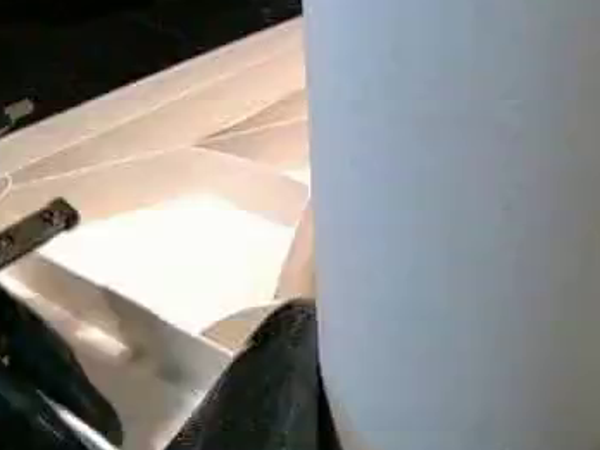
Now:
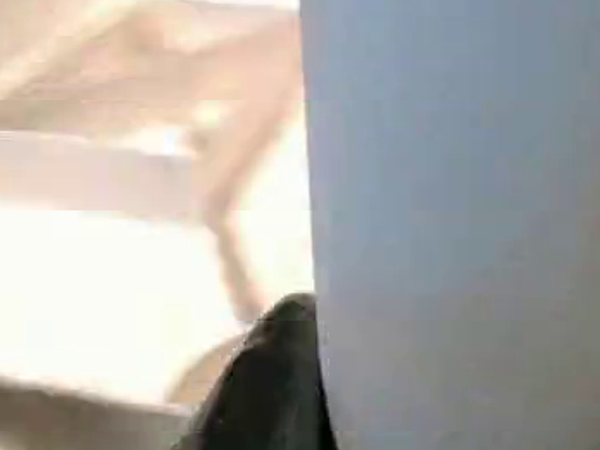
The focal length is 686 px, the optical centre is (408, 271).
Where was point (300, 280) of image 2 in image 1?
hidden
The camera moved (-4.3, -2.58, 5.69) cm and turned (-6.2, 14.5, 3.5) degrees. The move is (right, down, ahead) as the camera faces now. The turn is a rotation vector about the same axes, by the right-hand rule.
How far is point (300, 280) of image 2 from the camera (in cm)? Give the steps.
Match in image 1: hidden, so can't triangulate
Estimated depth: about 22.8 cm
